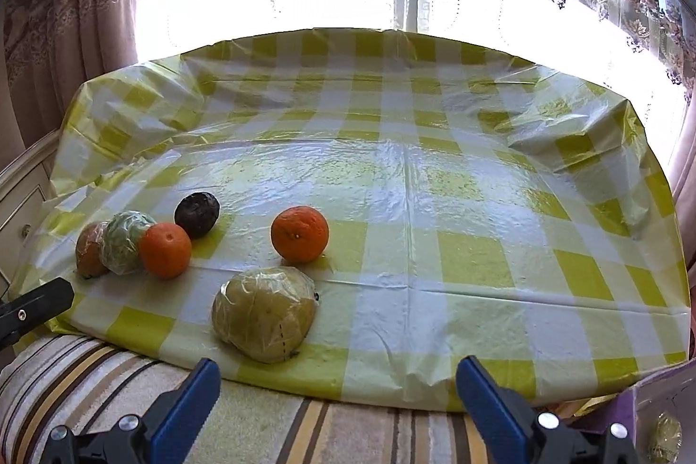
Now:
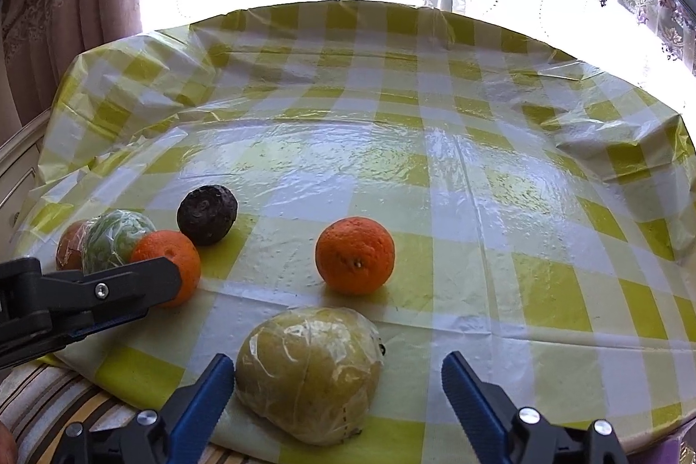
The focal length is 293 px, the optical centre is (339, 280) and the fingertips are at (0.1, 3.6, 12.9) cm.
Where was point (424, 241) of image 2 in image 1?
[361, 225]
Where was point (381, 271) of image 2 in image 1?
[315, 241]
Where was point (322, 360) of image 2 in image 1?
[265, 291]
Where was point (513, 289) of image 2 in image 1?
[434, 256]
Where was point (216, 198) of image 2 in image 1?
[203, 200]
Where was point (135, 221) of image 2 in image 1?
[143, 218]
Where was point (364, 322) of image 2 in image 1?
[302, 276]
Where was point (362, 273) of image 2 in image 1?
[299, 241]
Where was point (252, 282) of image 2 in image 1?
[228, 259]
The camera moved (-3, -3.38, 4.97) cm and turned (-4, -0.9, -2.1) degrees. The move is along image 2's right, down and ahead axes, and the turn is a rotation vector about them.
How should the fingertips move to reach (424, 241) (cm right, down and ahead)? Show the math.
In image 1: (361, 225)
Lens distortion: small
Corrected for the turn = (361, 225) rotated by (4, 0.9, 2.1) degrees = (368, 204)
Parallax in x = 368 - 424 = -56 px
Pixels from centre = 368 - 339 = 29 px
Depth = (focal length * move right - pixels from centre * move ahead) / parallax = (293 * (-3) - 29 * 4.97) / (-56) = (-879 - 144.13) / (-56) = -1023.13 / (-56) = 18.3 cm
Right of the camera ≈ 5.5 cm
Down from the camera ≈ -2.5 cm
Offset = (right, down, depth) - fingertips = (5.5, -2.5, 18.3) - (0.1, 3.6, 12.9) = (5.4, -6.1, 5.4) cm
Would the fingertips close on that exact spot? no
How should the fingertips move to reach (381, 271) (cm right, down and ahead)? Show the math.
In image 1: (315, 241)
Lens distortion: small
Corrected for the turn = (315, 241) rotated by (4, 0.9, 2.1) degrees = (321, 219)
Parallax in x = 321 - 381 = -60 px
Pixels from centre = 321 - 339 = -18 px
Depth = (focal length * move right - pixels from centre * move ahead) / parallax = (293 * (-3) - (-18) * 4.97) / (-60) = (-879 - (-89.46)) / (-60) = -789.54 / (-60) = 13.2 cm
Right of the camera = (x - centre x) * depth / focal length = (381 - 339) * 13.2 / 293 = 1.9 cm
Down from the camera = (y - centre y) * depth / focal length = (271 - 280) * 13.2 / 293 = -0.4 cm
Offset = (right, down, depth) - fingertips = (1.9, -0.4, 13.2) - (0.1, 3.6, 12.9) = (1.8, -4.0, 0.3) cm
Would the fingertips close on that exact spot? no
